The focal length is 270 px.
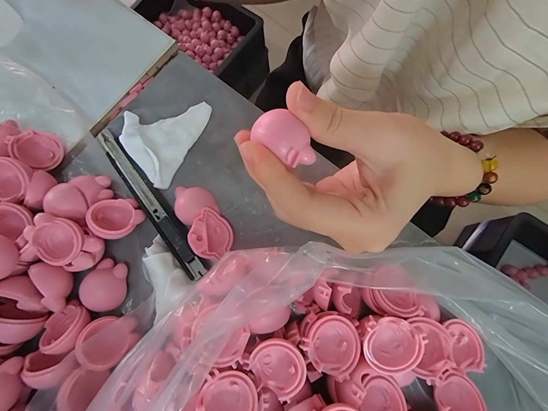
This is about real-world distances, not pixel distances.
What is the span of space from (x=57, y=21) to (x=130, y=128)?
14.1 cm

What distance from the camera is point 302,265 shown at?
0.143 meters

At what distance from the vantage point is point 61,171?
0.695ft

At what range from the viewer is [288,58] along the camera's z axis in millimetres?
422

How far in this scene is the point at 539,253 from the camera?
0.779m

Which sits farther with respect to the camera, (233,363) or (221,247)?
(221,247)

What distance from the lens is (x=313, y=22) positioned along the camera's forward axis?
35.5cm

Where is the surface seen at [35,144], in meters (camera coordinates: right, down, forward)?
(-0.177, -0.045, 0.203)

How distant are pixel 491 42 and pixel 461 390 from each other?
0.208 metres

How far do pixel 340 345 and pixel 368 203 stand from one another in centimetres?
8.2

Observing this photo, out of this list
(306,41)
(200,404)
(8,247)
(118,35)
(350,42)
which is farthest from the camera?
(306,41)

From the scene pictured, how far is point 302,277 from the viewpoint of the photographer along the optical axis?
141 mm

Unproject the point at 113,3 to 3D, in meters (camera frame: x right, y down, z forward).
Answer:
(-0.139, -0.176, 0.238)

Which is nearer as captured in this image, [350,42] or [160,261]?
[160,261]

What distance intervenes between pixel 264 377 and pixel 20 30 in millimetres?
334

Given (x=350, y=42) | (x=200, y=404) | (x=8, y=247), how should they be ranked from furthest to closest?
(x=350, y=42), (x=8, y=247), (x=200, y=404)

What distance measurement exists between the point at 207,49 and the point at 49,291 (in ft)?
3.088

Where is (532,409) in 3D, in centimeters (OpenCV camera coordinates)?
(14.6, 11.5, 15.5)

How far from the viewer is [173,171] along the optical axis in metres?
0.204

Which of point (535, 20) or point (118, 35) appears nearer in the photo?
point (535, 20)

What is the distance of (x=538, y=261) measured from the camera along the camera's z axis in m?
0.768

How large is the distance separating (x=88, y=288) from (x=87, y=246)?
1.13 inches

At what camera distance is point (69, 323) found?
0.176 m
